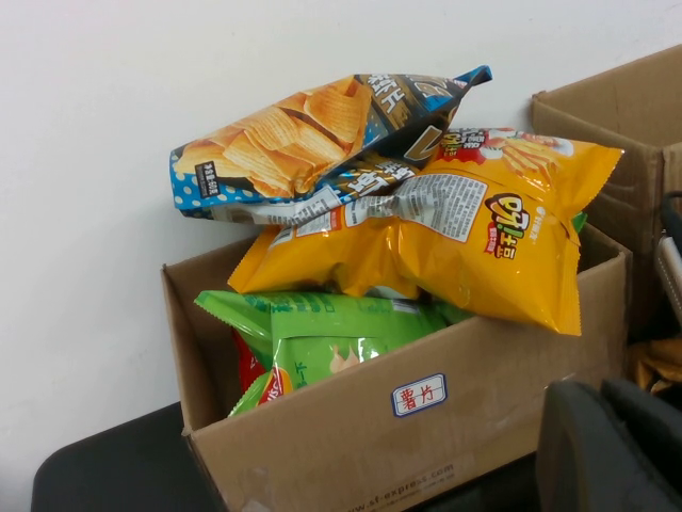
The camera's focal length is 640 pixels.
Between the spot at <27, 145> and the spot at <654, 126>, which is further from where the shot was taken?
spot at <654, 126>
Between the spot at <297, 33> and the spot at <355, 456>, which is further from where the shot was taken?
spot at <297, 33>
Between the spot at <327, 249> and the spot at <134, 211>, which is further from where the shot was taken?
spot at <134, 211>
The spot at <282, 128> — depth, in cm?
47.2
Using depth, how far is the spot at <134, 211> from the spot at <654, 126>, in cm?
52.5
Roughly how far is the spot at <297, 33> from the spot at <282, 128> in the actual scene, in cm?
9.3
how far is the spot at <355, 456> from the spot at <327, 249> in real life
[cm]
13.2
